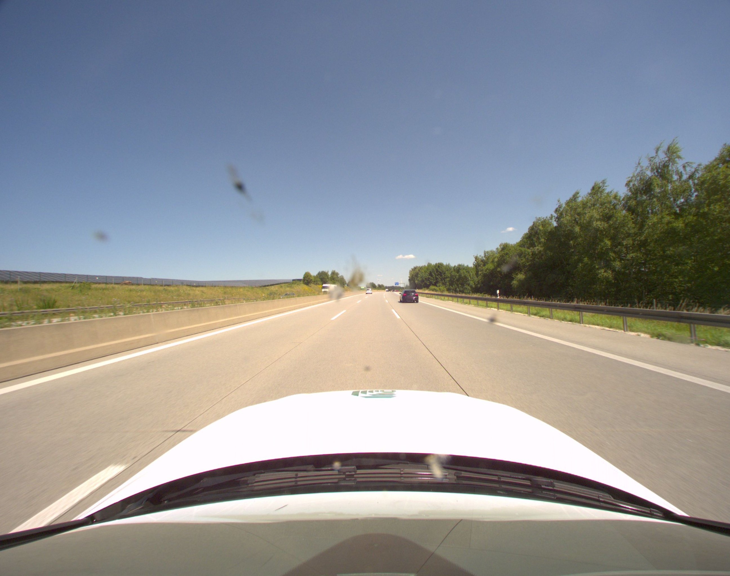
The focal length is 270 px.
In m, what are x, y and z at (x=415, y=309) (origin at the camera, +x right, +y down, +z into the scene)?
(3.31, 1.64, 19.93)

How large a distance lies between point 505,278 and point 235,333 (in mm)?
44111

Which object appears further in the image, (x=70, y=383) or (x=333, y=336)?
(x=333, y=336)

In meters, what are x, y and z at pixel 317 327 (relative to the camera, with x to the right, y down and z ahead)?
(-2.13, 1.64, 11.08)

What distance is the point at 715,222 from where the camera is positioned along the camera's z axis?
17.0 meters

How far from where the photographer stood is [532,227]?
41.0 metres

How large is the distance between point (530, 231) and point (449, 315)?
32.9m

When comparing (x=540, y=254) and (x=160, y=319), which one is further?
(x=540, y=254)

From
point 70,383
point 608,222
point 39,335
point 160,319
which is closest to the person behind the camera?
point 70,383

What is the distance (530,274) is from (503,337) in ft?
112

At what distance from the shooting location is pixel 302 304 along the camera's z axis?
79.0 ft

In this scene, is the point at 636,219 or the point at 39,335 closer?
the point at 39,335

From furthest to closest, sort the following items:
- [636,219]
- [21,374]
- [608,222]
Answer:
[608,222], [636,219], [21,374]

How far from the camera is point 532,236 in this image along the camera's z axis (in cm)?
4004

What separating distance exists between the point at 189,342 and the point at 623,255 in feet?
113

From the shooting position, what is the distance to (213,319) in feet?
36.4

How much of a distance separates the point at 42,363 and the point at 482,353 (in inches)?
354

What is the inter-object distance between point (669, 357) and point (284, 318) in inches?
554

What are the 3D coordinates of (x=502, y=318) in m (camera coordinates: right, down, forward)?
(6.46, 1.55, 13.37)

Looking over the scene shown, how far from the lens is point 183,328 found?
931 centimetres

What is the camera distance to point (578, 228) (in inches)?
1100

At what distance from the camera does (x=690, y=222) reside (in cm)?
2099

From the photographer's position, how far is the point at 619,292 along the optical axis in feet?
82.2
